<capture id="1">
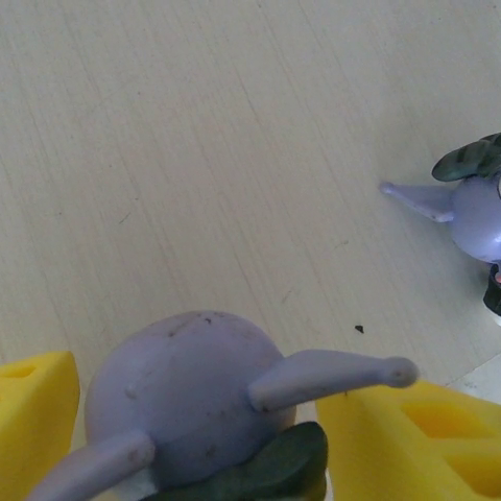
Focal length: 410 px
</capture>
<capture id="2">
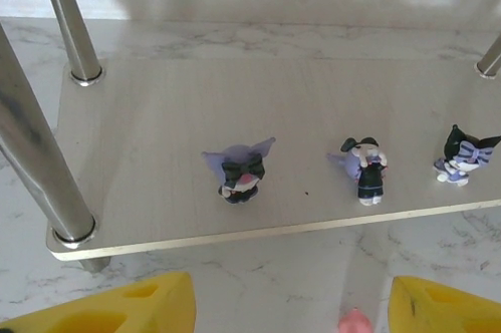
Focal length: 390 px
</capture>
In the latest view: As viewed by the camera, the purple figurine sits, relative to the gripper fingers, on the left.
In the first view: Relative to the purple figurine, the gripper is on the left.
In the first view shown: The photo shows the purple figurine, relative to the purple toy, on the right.
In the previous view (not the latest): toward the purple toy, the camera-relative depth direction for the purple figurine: closer
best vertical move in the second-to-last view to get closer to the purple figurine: up
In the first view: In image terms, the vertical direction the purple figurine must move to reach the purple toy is down.
